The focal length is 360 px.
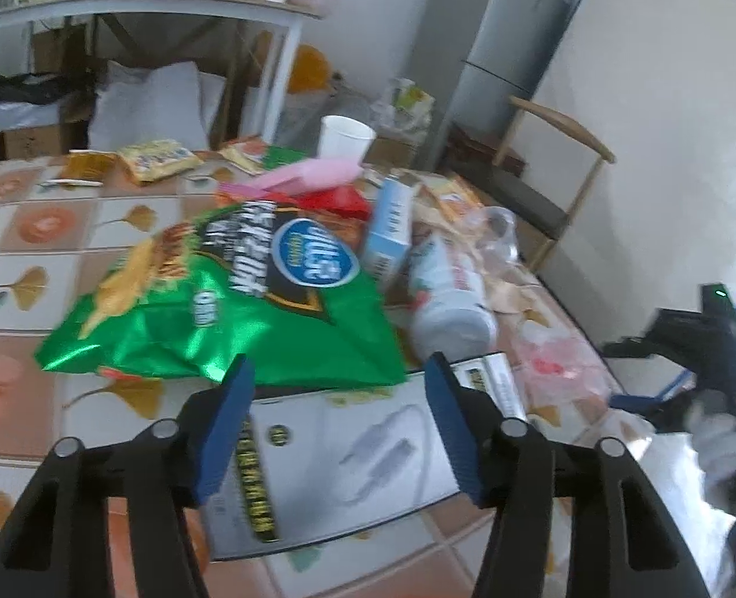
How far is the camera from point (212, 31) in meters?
1.205

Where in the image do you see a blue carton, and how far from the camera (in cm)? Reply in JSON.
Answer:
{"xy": [389, 234], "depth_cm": 26.5}

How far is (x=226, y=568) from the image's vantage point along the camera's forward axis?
0.125m

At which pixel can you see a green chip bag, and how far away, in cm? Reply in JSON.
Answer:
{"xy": [223, 298], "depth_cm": 18.0}

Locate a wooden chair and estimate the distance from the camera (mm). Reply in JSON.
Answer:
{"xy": [524, 201], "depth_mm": 1006}

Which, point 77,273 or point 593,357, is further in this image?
point 593,357

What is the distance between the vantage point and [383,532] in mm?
167

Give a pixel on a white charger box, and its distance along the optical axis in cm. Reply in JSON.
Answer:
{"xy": [351, 449], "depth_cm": 16.5}

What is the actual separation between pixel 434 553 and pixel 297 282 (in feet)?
0.597

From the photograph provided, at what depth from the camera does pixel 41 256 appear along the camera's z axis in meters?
0.205

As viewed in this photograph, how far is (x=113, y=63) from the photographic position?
2.898 ft

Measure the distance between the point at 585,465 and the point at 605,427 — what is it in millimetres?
293

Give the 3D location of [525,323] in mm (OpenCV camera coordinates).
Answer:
(175, 29, 369)

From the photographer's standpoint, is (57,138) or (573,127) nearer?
(57,138)

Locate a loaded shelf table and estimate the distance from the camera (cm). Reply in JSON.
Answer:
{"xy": [125, 8], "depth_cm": 46.6}

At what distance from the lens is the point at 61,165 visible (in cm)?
29.7

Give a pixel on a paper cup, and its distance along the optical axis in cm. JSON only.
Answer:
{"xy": [345, 136], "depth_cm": 41.6}

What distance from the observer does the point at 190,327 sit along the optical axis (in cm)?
17.0

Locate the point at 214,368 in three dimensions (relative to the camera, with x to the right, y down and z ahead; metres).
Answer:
(-0.078, 0.037, 0.169)

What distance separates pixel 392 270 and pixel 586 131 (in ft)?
3.844

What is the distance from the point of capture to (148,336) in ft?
0.517

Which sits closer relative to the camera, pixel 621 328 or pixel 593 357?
pixel 593 357

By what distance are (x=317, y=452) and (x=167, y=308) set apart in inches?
4.19
